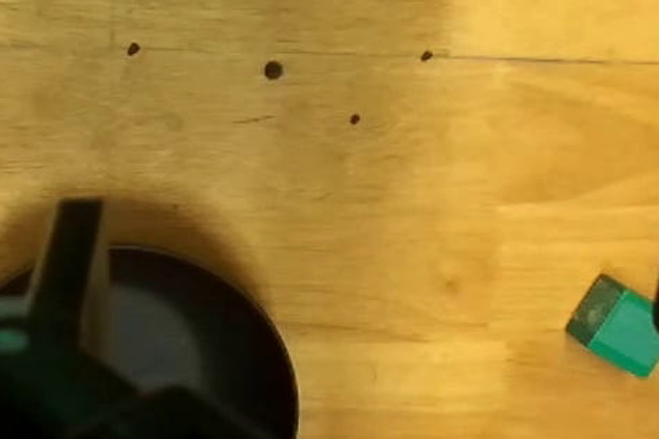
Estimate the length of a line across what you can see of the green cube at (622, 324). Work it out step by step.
Physical span ≈ 3.8 cm
Opposite edges: (604, 357), (640, 294)
Apparent span = √((640 - 604)² + (357 - 294)²) = 73 px
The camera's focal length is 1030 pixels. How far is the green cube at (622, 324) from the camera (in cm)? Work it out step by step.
Depth = focal length · physical span / apparent span = 1030 · 3.8 / 73 = 53.6 cm
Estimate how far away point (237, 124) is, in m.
0.512
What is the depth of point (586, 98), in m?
0.526
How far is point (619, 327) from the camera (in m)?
0.538
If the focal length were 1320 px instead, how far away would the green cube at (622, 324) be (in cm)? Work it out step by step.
Depth = focal length · physical span / apparent span = 1320 · 3.8 / 73 = 68.7 cm
